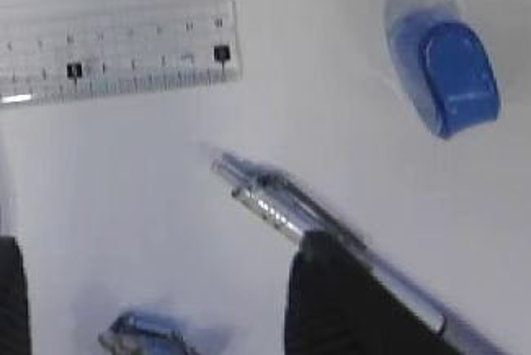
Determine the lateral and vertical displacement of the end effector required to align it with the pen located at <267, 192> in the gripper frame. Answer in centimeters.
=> right: 4.1 centimeters, down: 7.0 centimeters
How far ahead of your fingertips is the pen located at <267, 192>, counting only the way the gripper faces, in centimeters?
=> 13.1 centimeters
